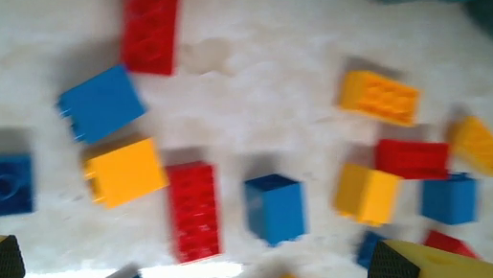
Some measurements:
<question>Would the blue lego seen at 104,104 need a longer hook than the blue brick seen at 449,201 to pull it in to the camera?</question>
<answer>no</answer>
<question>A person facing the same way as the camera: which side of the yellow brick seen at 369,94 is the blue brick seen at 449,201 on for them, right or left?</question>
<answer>right</answer>
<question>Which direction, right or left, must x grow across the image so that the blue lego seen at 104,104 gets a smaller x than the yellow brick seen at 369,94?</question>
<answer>right</answer>
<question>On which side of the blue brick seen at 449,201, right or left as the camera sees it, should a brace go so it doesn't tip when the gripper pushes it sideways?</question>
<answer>right</answer>
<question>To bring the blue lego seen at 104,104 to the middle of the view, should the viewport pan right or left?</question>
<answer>left</answer>
